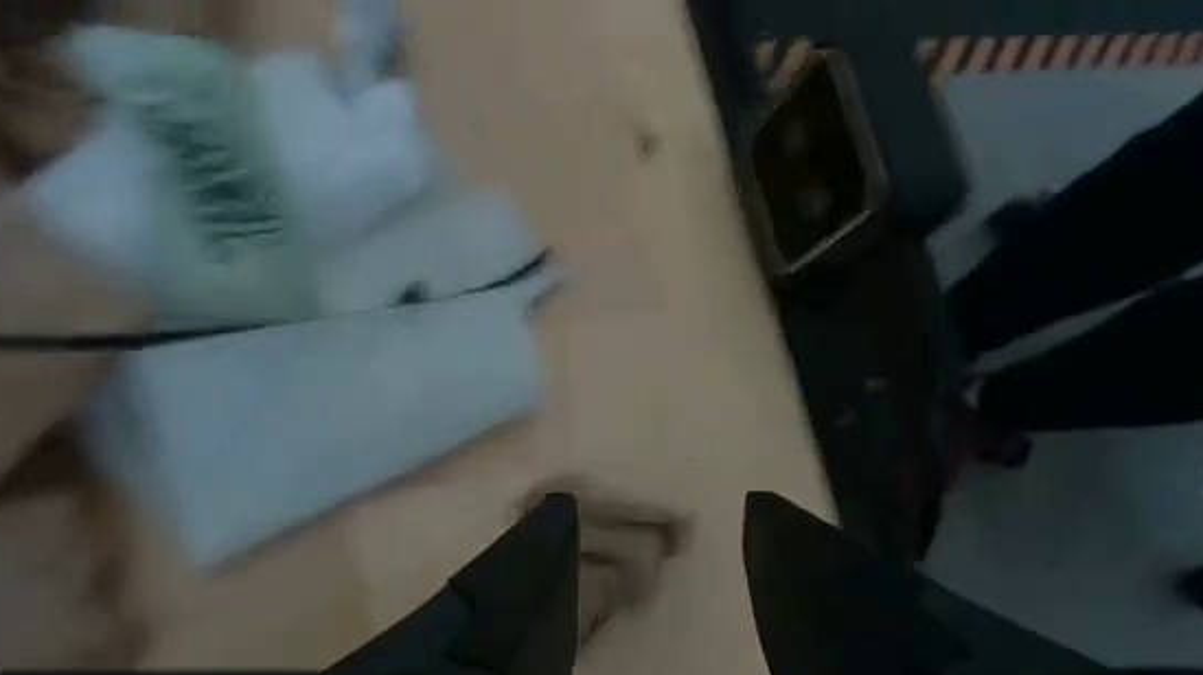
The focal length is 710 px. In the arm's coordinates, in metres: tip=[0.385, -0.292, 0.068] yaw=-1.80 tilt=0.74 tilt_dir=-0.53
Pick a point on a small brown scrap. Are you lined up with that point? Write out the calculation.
Small brown scrap: pixel (621, 546)
Spot straight below the gripper: (574, 572)
Offset right in the picture ≈ 0.010 m
Offset up in the picture ≈ 0.005 m
Picture right, in the arm's axes = (cos(yaw), sin(yaw)) = (cos(-1.80), sin(-1.80)) = (-0.227, -0.974)
Picture up, in the arm's axes = (-sin(yaw), cos(yaw)) = (0.974, -0.227)
Move = offset right · picture right + offset up · picture up = 0.010 · (-0.227, -0.974) + 0.005 · (0.974, -0.227) = (0.003, -0.011) m
Target = tip + move = (0.385, -0.292) + (0.003, -0.011) = (0.388, -0.303) m
Distance to move = √(0.003² + (-0.011)²) = 0.011 m
Lined up (within 0.02 m)? 0.011 < 0.02, so yes
